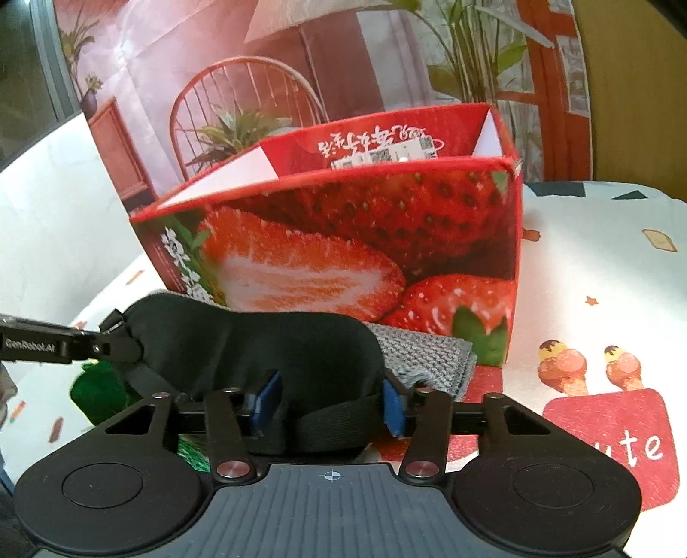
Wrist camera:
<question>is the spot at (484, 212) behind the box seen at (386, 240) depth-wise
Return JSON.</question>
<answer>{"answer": false}</answer>
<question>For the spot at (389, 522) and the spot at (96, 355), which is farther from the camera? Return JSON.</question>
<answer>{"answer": "spot at (96, 355)"}</answer>
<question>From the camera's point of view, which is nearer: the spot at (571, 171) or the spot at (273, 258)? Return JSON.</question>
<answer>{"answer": "spot at (273, 258)"}</answer>
